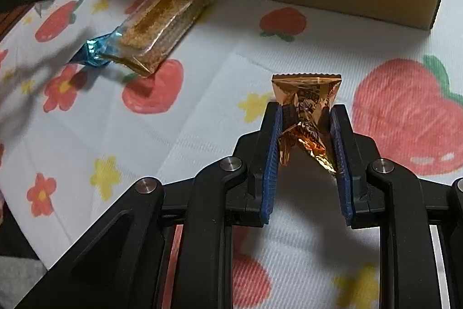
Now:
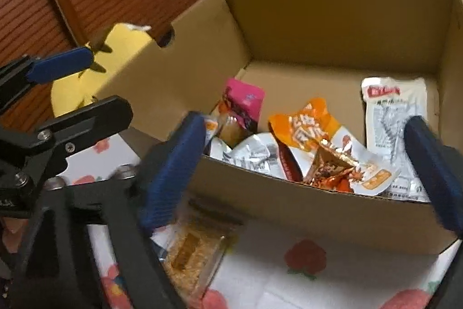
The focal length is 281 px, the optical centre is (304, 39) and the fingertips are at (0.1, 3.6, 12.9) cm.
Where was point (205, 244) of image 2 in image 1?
[176, 5]
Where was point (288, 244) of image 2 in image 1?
[266, 11]
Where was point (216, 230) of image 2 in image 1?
out of view
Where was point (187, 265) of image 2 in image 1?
[151, 26]
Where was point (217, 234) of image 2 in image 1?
out of view
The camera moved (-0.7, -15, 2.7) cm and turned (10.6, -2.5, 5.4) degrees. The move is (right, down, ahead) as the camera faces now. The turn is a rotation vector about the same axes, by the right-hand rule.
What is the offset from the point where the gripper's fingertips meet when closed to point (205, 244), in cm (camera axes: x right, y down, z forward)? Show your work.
Match in image 1: (176, 5)
Lens distortion: too large to triangulate
Depth by eye ≈ 17.6 cm
Right of the camera ≈ -8.2 cm
Down from the camera ≈ 16.9 cm
Offset = (right, down, depth) - fingertips = (-8.2, 16.9, 17.6) - (0.1, 3.6, 12.9) = (-8.3, 13.3, 4.7) cm
Is that point where the fingertips would close? no
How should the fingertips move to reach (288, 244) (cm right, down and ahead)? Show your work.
Match in image 1: (266, 11)
Lens distortion: too large to triangulate
Depth by eye ≈ 18.8 cm
Right of the camera ≈ -1.3 cm
Down from the camera ≈ 17.1 cm
Offset = (right, down, depth) - fingertips = (-1.3, 17.1, 18.8) - (0.1, 3.6, 12.9) = (-1.4, 13.5, 5.9) cm
Is that point where the fingertips would close? no
